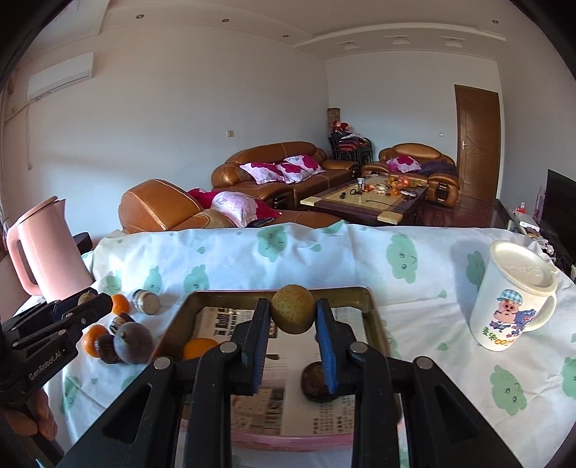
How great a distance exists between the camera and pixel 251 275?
290 millimetres

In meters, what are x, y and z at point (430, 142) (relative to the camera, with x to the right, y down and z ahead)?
(2.504, -1.895, 3.072)

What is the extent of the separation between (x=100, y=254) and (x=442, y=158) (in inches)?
158.51

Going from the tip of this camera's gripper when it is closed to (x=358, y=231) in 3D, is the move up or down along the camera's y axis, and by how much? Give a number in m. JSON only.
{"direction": "up", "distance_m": 0.059}

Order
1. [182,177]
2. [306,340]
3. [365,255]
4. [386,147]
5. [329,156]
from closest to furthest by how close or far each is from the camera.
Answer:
[306,340]
[365,255]
[182,177]
[386,147]
[329,156]

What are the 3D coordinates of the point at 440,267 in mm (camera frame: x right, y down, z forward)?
(197, 25, 242)

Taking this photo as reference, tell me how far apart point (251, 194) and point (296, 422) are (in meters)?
2.016

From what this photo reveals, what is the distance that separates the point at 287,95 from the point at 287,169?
164.8 centimetres

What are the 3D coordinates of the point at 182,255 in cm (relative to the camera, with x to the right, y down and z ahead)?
(-16.9, 1.2, 31.8)

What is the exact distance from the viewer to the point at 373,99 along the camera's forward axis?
10.925 feet

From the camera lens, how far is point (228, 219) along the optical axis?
1.234m

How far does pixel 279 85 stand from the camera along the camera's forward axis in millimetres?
2880

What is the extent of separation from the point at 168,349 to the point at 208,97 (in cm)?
291.1

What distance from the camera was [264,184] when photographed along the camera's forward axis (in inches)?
86.75

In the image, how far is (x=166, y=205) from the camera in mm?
1088

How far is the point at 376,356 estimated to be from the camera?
0.233ft

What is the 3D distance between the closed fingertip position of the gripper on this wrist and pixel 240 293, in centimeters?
11.8

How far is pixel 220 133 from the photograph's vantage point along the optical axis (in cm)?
244.4

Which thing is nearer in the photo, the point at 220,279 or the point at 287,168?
the point at 220,279

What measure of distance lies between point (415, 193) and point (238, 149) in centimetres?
224.4

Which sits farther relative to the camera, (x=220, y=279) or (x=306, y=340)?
(x=220, y=279)

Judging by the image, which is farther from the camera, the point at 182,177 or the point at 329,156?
the point at 329,156

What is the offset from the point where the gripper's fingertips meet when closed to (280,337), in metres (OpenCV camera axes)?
(-0.012, 0.058, 0.093)

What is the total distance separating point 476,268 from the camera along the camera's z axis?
22.6cm

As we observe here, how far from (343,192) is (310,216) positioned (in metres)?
0.448

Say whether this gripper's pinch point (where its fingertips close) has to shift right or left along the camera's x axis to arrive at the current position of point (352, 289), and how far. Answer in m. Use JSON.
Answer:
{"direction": "right", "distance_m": 0.063}

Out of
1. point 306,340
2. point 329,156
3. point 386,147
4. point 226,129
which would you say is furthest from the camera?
point 329,156
